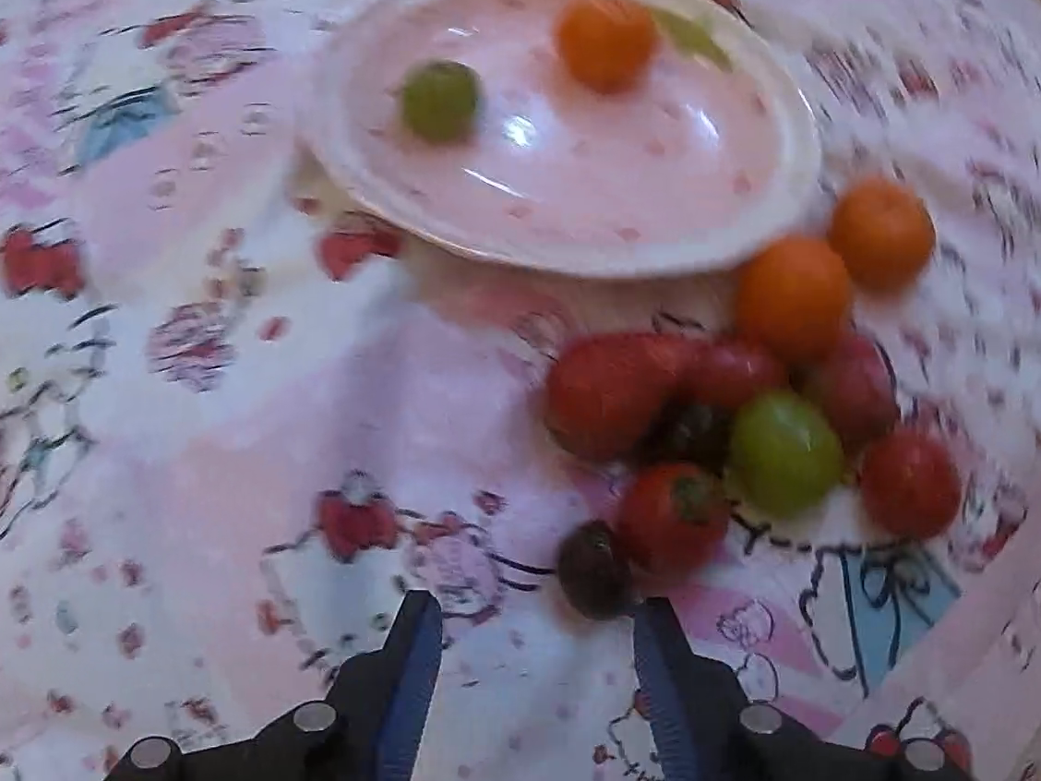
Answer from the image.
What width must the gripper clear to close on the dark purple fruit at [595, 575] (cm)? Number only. 1.8
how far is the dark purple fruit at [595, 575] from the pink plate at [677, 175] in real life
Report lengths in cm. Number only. 15.4
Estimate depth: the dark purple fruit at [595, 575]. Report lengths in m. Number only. 0.138
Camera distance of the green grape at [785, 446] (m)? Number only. 0.139
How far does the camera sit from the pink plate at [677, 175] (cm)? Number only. 19.3
